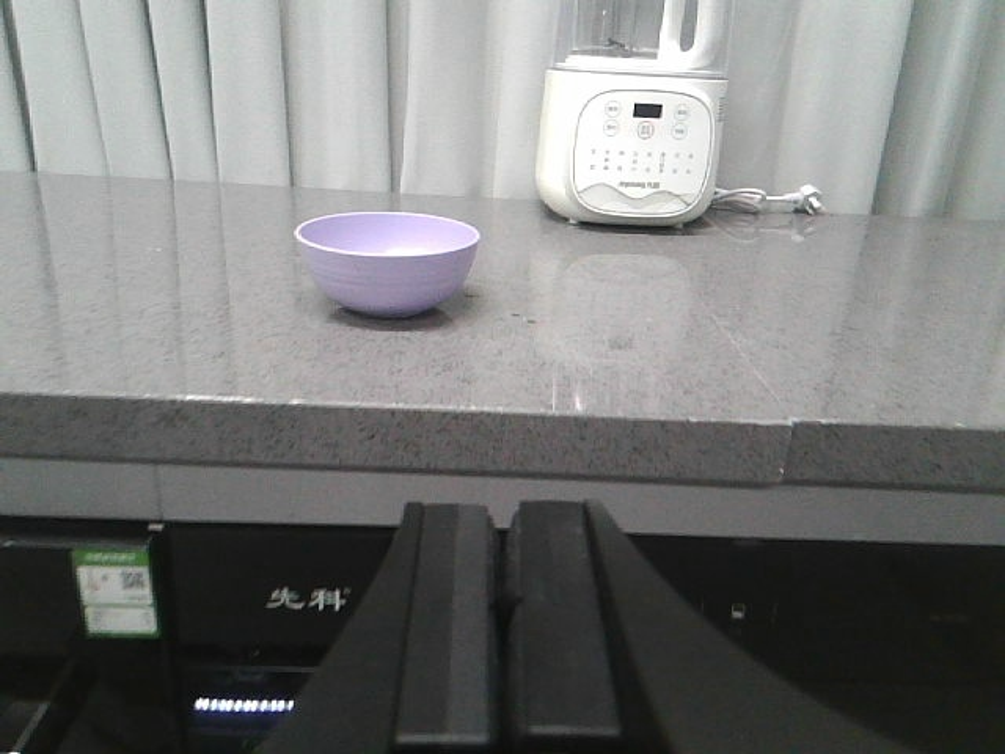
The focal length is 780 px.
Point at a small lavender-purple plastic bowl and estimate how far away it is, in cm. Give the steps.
Pixel: (379, 263)
Edges: (308, 264), (470, 264)
Apparent size = 470 − 308 = 162 px
True size ≈ 11.2 cm
Depth = focal length × true size / apparent size = 780 × 11.2 / 162 = 53.9 cm
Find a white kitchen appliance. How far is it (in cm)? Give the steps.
Pixel: (633, 110)
Edges: (543, 104), (723, 115)
Apparent size = √((723 − 543)² + (115 − 104)²) = 180 px
True size ≈ 19.6 cm
Depth = focal length × true size / apparent size = 780 × 19.6 / 180 = 84.9 cm
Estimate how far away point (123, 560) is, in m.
0.476
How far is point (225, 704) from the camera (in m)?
0.526
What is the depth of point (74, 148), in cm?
102.2
